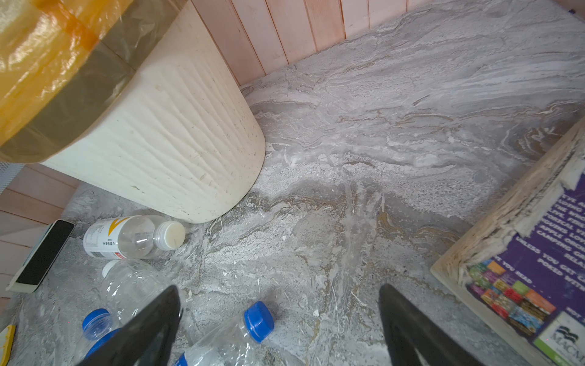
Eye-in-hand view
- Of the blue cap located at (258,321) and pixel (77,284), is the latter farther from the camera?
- yes
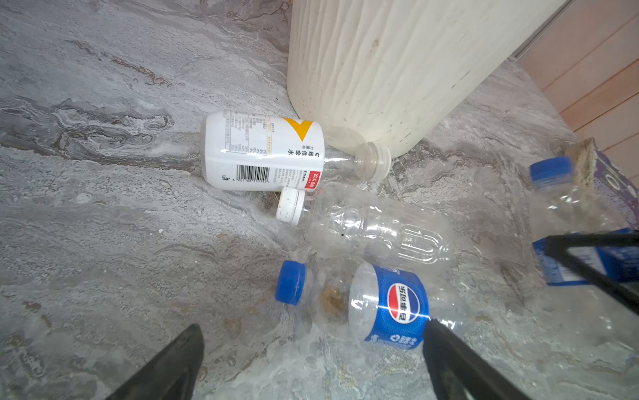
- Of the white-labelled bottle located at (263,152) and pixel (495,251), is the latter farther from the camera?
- yes
